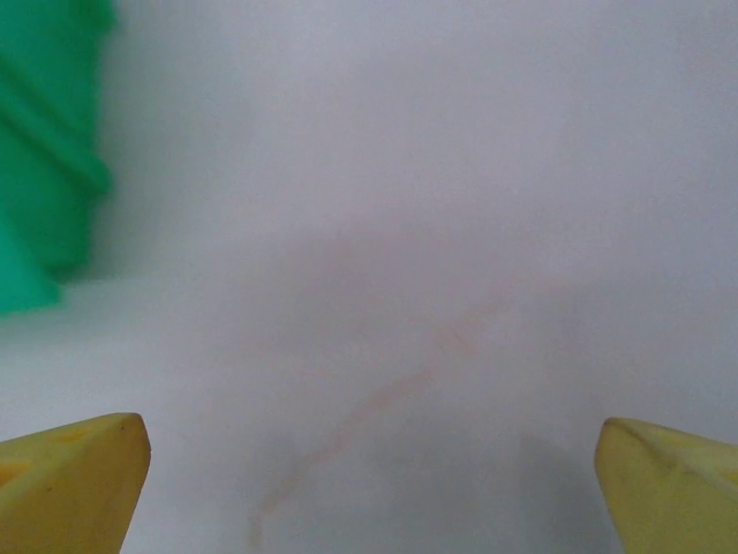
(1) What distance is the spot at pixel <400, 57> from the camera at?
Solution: approx. 7.2 in
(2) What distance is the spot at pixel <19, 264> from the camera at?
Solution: approx. 4.8 in
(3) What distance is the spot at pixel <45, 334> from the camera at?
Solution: approx. 6.2 in
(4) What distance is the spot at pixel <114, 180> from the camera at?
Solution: approx. 7.0 in
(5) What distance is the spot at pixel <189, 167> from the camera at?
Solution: approx. 6.9 in
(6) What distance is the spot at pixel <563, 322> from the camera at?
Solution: approx. 5.5 in
